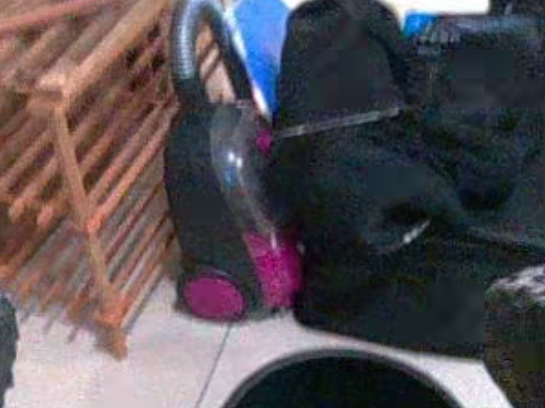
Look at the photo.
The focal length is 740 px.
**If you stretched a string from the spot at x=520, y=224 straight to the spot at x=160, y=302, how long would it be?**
It comes to 535 mm.

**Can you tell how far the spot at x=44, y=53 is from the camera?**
I'd say 856 mm.

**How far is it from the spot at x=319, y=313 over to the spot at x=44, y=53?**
Roughly 517 mm.

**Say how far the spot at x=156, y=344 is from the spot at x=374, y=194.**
About 414 mm.

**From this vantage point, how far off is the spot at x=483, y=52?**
The spot at x=483, y=52 sits about 1174 mm away.

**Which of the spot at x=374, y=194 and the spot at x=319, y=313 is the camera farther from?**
The spot at x=319, y=313.

